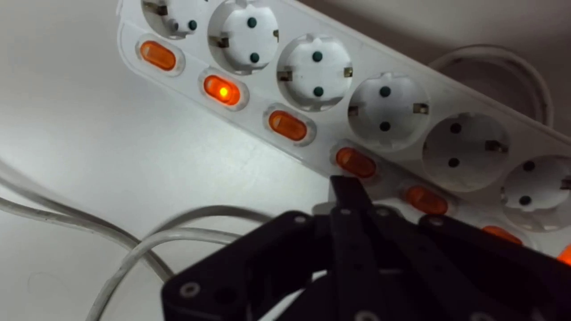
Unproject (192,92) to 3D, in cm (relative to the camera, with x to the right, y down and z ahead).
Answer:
(-5.4, -4.0, 18.9)

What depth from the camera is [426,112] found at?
166mm

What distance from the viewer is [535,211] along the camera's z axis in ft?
0.56

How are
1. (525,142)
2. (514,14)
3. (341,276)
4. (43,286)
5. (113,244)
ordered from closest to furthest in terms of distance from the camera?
(341,276) < (525,142) < (514,14) < (113,244) < (43,286)

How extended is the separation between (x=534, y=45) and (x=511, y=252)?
146 millimetres

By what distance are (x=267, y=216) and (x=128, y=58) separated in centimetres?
13.8

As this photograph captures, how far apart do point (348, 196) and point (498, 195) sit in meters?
0.08

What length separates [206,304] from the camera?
8.3cm

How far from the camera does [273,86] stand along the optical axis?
6.86 inches

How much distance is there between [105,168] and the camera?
0.838 ft

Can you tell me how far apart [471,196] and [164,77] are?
0.18 meters

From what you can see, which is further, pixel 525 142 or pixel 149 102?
pixel 149 102

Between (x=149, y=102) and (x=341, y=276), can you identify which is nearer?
(x=341, y=276)

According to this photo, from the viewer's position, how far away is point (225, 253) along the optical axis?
10.0 centimetres

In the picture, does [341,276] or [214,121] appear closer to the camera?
[341,276]

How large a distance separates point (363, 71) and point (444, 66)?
0.06 m

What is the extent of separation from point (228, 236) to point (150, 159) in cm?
8.2

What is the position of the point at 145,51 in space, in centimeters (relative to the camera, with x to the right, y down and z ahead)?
(-8.0, -6.2, 18.5)

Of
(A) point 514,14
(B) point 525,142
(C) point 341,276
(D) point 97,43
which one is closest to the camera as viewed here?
(C) point 341,276

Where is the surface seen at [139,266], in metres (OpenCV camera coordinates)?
(-0.123, 0.087, 0.273)

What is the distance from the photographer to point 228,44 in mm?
189

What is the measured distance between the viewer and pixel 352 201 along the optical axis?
139 mm

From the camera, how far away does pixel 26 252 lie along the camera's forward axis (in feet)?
0.96
